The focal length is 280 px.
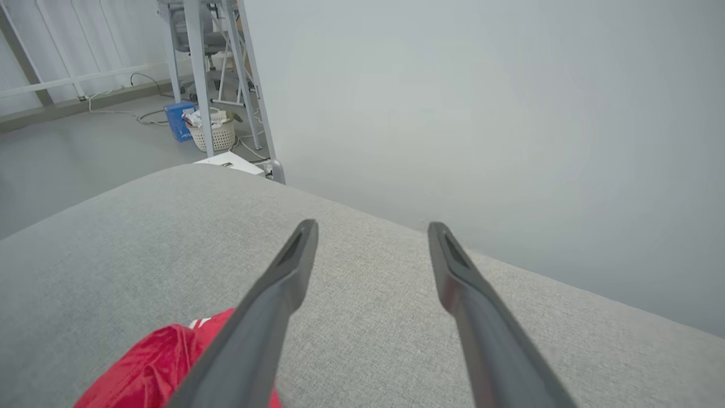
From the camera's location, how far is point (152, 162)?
1.513 m

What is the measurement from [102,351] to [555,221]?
1.986 ft

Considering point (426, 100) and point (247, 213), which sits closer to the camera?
point (247, 213)

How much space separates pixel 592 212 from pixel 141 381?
0.559 meters

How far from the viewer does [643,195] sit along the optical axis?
0.365 m

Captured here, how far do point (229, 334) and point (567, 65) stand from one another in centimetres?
46.4

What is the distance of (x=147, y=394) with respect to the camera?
172 mm

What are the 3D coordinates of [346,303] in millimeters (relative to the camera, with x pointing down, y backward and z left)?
(104, -285, 13)

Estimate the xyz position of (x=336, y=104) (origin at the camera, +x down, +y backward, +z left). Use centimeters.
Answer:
(-21.4, -61.0, 5.2)

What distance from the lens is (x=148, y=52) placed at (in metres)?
2.654

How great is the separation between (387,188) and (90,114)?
335.5 centimetres

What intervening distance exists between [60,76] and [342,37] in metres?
3.049

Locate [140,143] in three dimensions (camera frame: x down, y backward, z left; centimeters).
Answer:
(-38.3, -177.1, 142.1)

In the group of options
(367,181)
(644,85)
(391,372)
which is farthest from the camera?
(367,181)

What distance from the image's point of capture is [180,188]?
1.628 feet

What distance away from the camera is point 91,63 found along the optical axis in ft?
7.636

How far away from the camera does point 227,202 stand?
453 mm

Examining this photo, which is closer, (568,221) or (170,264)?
(170,264)

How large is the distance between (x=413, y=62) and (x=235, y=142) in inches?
56.66

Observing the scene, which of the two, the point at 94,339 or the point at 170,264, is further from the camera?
the point at 170,264

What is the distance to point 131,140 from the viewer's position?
181.5 centimetres

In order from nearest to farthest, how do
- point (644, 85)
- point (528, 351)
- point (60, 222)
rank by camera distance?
point (528, 351) < point (644, 85) < point (60, 222)

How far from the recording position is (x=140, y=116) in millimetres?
2307
